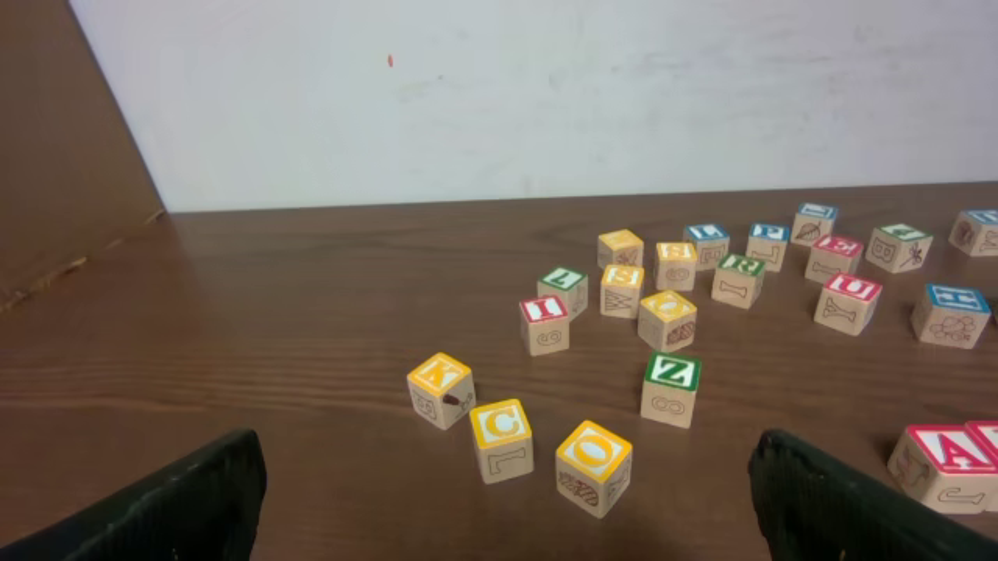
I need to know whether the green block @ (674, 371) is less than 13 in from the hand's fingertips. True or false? True.
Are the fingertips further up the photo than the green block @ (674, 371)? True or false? False.
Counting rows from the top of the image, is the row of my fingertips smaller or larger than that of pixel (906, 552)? Smaller.
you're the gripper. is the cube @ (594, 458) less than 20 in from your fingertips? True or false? True.
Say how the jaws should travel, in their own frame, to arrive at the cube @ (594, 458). Right 1.8 in, down 4.7 in and forward 4.6 in.
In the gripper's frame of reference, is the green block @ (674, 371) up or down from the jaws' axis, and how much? Down 4.3 in.
